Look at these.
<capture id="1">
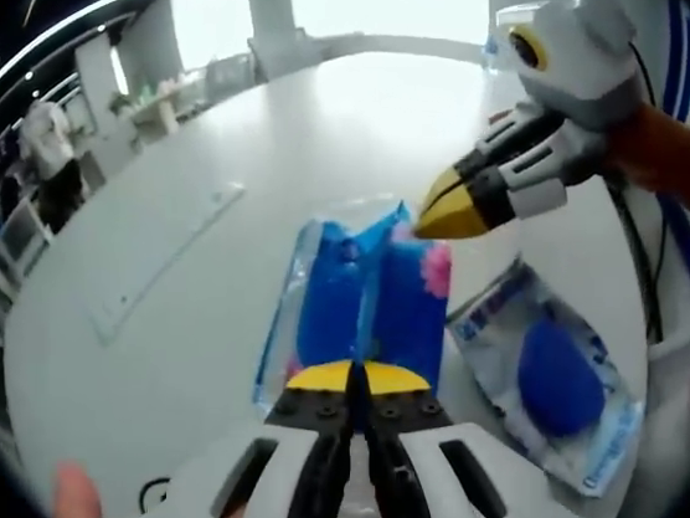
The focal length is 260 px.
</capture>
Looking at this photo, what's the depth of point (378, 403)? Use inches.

3.0

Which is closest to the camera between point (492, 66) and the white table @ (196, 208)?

white table @ (196, 208)

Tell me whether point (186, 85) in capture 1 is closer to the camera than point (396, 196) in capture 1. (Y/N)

N

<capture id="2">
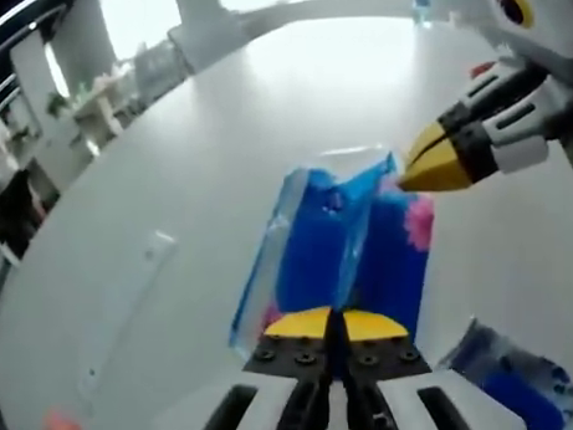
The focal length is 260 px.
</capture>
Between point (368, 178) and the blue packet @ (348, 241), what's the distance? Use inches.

1.7

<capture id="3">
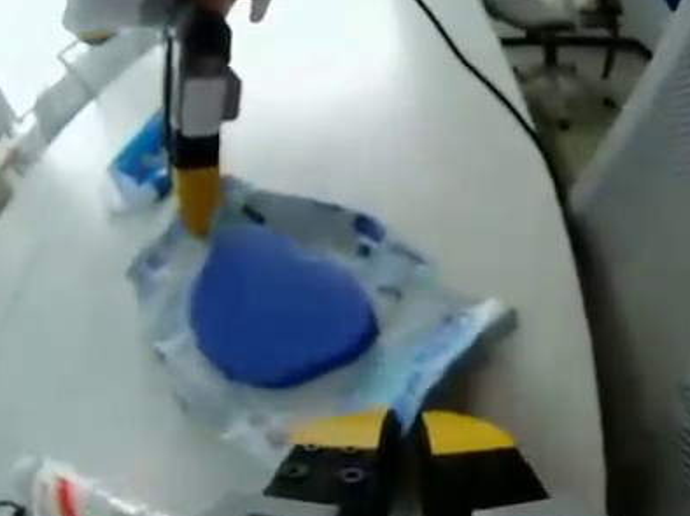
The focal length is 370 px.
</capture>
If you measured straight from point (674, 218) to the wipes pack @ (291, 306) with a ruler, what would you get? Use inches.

6.7

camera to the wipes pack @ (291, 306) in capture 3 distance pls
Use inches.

6.7

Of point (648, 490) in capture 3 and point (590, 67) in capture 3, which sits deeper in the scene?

point (590, 67) in capture 3

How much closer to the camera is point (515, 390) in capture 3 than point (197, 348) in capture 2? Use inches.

4.3

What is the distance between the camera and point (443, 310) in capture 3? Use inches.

5.9

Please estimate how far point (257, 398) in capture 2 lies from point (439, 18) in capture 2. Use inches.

67.5

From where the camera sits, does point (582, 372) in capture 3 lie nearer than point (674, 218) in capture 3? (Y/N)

N

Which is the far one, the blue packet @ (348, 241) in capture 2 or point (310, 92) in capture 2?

point (310, 92) in capture 2

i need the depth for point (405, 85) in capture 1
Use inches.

26.9

